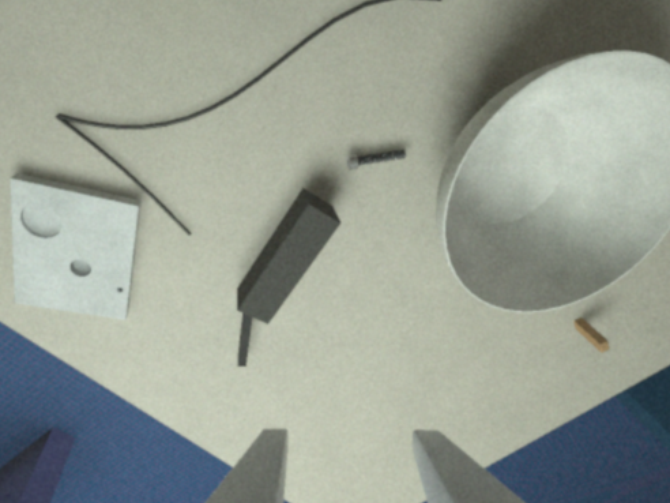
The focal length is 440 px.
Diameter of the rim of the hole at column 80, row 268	2 centimetres
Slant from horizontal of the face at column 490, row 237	49°
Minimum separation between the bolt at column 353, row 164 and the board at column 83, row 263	21 centimetres
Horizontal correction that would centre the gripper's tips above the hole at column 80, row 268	24 centimetres
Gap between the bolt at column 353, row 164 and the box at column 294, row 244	4 centimetres
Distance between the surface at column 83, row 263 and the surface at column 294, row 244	23 centimetres
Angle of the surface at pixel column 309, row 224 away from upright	90°
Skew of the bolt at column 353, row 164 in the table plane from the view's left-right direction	5°
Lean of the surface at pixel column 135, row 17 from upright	90°
